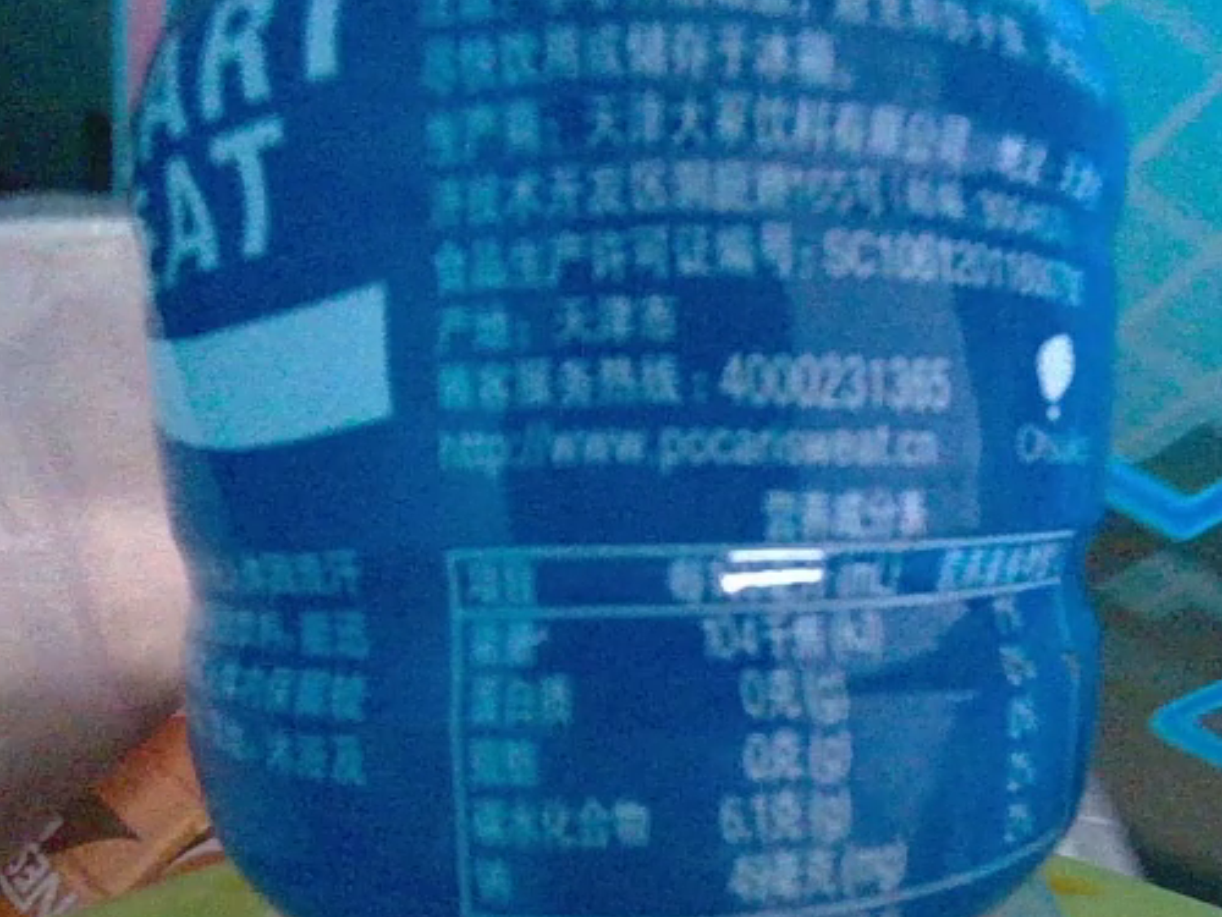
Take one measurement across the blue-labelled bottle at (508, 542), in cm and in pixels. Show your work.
Real size ≈ 6.2 cm
Edge pixels: (182, 542), (1083, 542)
Size in pixels = 1083 − 182 = 901 px
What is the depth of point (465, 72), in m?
0.050
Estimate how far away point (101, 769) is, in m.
0.290
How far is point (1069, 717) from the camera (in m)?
0.065
